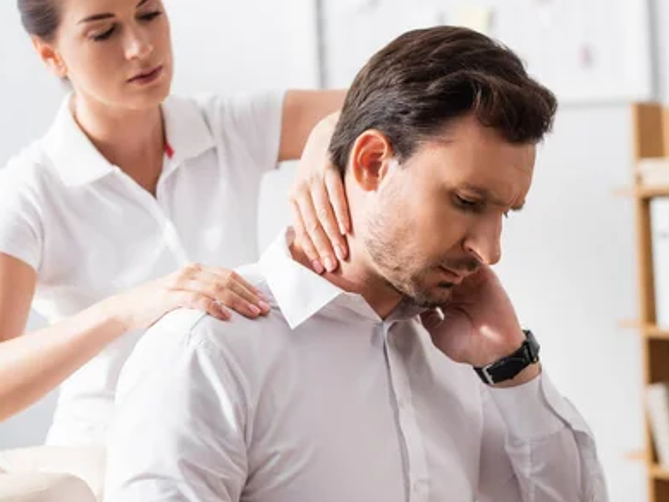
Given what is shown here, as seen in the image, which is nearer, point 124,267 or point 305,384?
point 305,384

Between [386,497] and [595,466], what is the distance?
1.12 ft

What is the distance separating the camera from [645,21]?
3683 millimetres

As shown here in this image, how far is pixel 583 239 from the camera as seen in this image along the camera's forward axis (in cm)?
374

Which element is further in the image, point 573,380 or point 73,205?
point 573,380

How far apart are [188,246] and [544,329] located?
6.32 feet

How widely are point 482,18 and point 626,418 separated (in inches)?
47.7

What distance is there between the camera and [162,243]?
6.60ft

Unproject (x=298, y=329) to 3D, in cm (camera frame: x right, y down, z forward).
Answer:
(-4, 9, 146)

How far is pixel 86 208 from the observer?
1996 mm

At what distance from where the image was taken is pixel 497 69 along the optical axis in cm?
140

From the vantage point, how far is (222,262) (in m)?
2.03

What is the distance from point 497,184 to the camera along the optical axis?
1.38 m

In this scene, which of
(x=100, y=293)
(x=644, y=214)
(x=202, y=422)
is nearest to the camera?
(x=202, y=422)

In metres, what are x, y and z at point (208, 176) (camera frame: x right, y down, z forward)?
(-0.20, -0.12, 2.08)

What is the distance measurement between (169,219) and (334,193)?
2.04 feet

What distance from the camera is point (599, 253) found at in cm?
375

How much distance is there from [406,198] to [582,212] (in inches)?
95.6

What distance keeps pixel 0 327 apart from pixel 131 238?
255 mm

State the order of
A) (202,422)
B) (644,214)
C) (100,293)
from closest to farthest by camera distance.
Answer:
(202,422) → (100,293) → (644,214)

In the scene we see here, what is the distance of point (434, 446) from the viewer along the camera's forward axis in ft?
5.03

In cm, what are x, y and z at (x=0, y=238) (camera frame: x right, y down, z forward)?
(-48, -2, 190)

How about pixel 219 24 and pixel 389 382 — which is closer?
pixel 389 382
